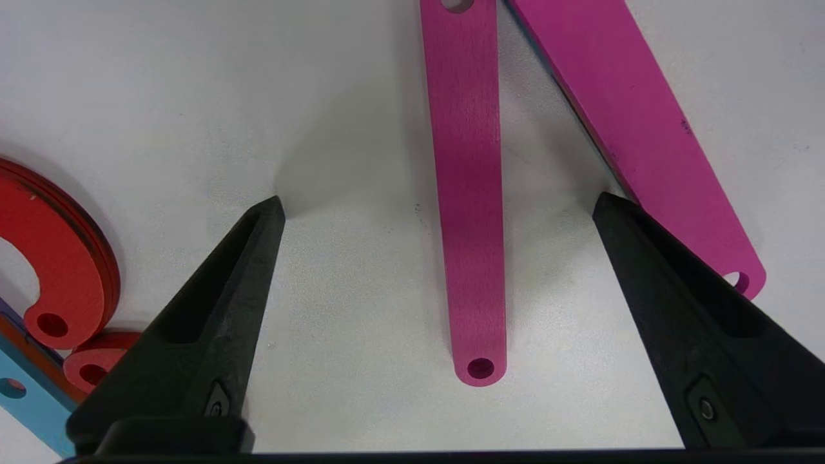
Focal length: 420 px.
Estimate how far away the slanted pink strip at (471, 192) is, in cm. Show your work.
Actual size ≈ 1.8 cm
Edges: (437, 194), (502, 191)
Size in pixels = sqrt((502 - 437)^2 + (194 - 191)^2) = 65 px
Depth = focal length * actual size / size in pixels = 420 * 1.8 / 65 = 11.6 cm
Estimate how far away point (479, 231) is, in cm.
12.0
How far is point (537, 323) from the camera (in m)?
0.139
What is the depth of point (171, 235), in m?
0.130
